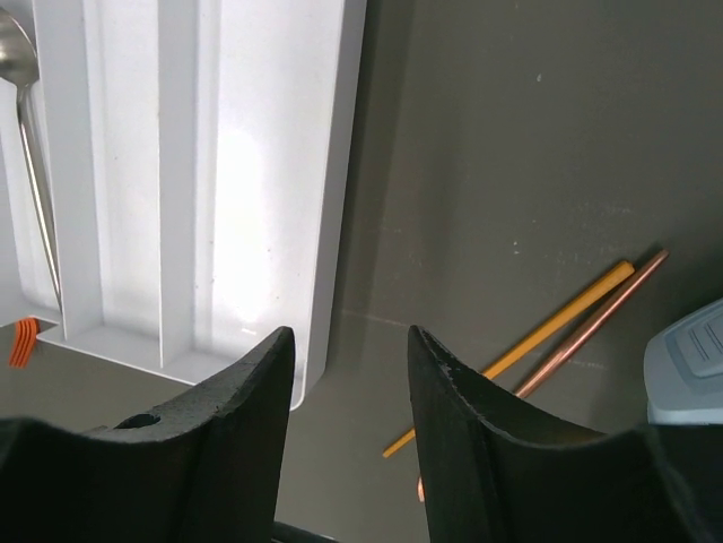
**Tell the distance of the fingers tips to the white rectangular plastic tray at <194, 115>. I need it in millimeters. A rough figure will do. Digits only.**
198

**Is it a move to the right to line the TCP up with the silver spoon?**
No.

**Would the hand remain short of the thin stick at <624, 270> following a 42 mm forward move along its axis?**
Yes.

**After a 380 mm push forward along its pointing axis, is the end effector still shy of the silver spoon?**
No.

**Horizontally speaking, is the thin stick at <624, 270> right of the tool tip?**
Yes.

